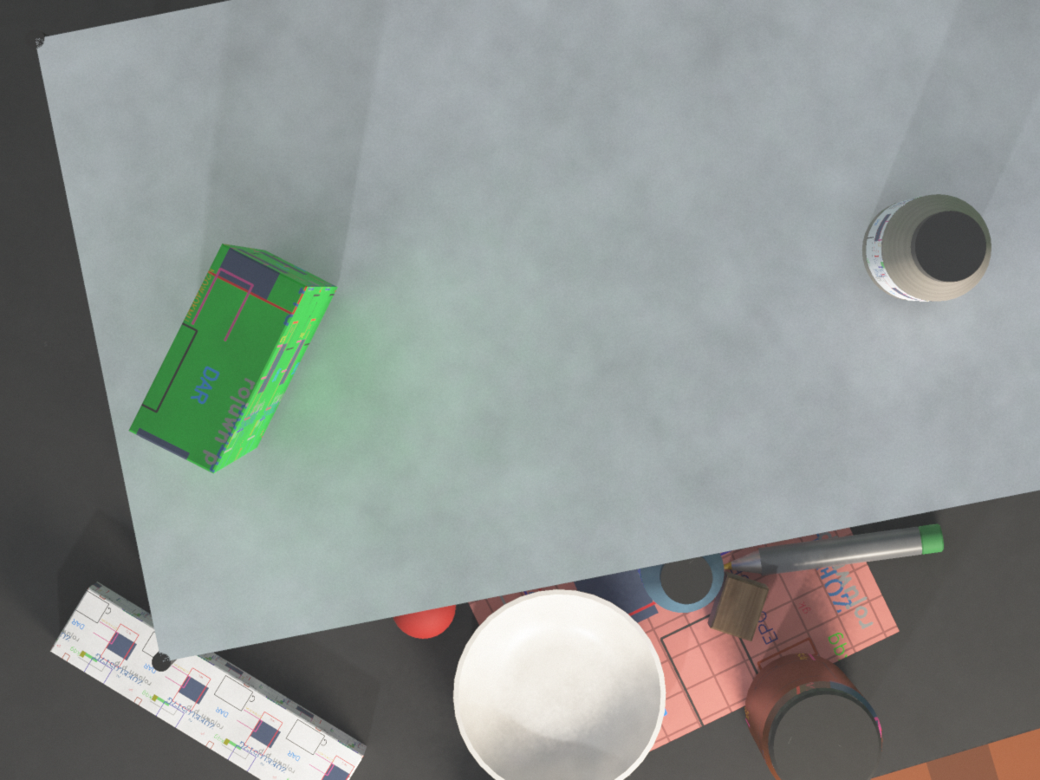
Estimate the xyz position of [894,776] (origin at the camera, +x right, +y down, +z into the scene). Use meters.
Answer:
(0.343, 0.353, 2.495)

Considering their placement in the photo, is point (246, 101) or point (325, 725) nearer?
point (246, 101)

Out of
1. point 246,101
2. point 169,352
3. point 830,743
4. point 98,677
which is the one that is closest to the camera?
point 169,352

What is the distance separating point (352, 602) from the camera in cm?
126.4

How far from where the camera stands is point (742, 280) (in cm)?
125.9

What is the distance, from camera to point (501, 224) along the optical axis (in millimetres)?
1258

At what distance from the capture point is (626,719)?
1.688 metres

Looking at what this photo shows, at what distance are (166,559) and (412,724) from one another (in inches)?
18.26

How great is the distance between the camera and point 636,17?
1254 mm

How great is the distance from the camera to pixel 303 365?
126.0 centimetres

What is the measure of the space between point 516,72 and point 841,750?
0.495 meters

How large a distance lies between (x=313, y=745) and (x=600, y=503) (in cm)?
46.2

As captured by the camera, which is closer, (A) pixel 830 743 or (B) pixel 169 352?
(B) pixel 169 352

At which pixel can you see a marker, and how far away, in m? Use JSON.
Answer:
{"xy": [841, 550], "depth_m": 1.676}

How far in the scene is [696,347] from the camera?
1.260 m

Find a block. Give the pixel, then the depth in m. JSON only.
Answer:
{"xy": [737, 606], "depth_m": 1.667}

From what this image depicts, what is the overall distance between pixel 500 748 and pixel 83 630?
26.6cm

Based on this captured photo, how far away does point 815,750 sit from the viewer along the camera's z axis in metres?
1.551

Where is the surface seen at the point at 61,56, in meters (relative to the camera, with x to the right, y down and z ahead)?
(-0.211, -0.153, 1.255)
